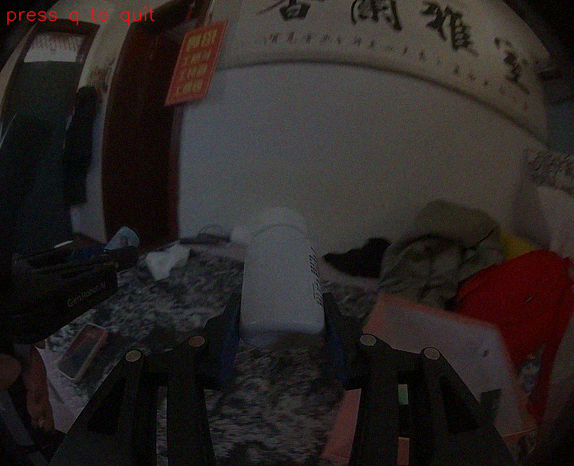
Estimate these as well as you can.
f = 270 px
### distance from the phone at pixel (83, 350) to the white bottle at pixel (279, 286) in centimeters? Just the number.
50.8

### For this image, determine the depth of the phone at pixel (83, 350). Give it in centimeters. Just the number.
35.5

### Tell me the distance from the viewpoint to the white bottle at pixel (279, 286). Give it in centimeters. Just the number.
9.4

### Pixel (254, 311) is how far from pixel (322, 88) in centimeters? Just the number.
95.8

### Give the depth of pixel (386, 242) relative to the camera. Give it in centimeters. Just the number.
92.5

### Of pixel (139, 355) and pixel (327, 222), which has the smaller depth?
pixel (139, 355)

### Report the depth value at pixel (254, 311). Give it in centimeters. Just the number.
8.8

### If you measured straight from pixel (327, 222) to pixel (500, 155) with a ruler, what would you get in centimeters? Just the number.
76.3

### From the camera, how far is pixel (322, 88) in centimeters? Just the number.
81.6

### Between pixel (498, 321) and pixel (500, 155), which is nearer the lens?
pixel (498, 321)

